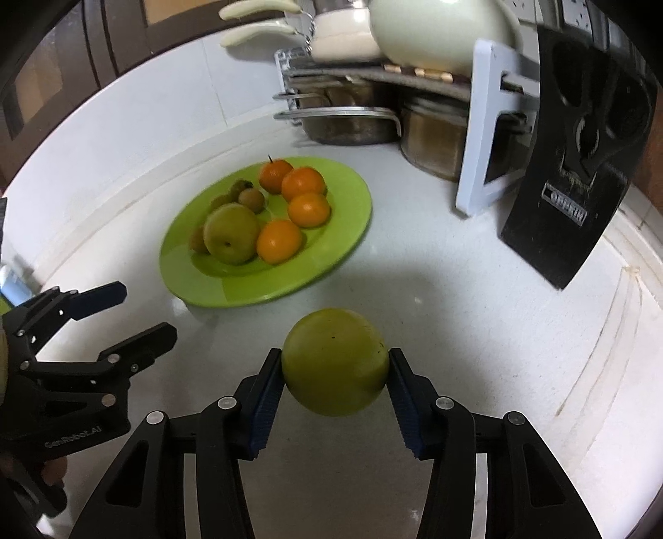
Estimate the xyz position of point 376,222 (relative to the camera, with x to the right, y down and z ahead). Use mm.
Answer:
(39, -59, 233)

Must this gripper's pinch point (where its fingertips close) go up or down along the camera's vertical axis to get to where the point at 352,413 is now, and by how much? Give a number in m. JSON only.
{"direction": "down", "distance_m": 0.018}

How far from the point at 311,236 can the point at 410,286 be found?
9.4 cm

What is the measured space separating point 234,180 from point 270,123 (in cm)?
22.7

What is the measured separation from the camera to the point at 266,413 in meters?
0.08

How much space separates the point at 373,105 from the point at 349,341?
33.2 centimetres

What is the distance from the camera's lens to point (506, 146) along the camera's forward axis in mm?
206

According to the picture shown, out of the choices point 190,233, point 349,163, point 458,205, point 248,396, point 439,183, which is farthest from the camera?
point 349,163

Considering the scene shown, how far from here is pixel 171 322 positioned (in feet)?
0.62

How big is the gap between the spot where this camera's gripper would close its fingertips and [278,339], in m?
0.06

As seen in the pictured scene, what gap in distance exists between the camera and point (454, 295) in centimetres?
17.6

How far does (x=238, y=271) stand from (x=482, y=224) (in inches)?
9.14

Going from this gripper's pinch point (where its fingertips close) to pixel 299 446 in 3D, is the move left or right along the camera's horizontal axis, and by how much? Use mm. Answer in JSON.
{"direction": "left", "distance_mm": 22}

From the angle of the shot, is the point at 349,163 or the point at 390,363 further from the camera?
the point at 349,163

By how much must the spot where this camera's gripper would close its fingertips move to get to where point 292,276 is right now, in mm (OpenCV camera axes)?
(-32, -42, 51)

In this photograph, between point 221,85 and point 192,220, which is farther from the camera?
point 221,85

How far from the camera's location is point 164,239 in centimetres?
23.2

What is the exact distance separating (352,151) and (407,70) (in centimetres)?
17.3

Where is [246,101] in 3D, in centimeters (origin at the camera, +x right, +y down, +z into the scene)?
(-16.9, -35.1, 37.6)

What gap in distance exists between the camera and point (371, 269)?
0.20m

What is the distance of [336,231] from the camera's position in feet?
0.68

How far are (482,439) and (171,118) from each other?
557 mm

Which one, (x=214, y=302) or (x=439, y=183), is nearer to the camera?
(x=214, y=302)

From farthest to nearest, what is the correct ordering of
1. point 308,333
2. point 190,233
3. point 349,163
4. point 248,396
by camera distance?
point 349,163 > point 190,233 > point 308,333 > point 248,396

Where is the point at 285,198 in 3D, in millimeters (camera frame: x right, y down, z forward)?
(-48, -84, 237)

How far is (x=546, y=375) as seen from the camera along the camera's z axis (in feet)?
0.41

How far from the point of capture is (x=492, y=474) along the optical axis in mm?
51
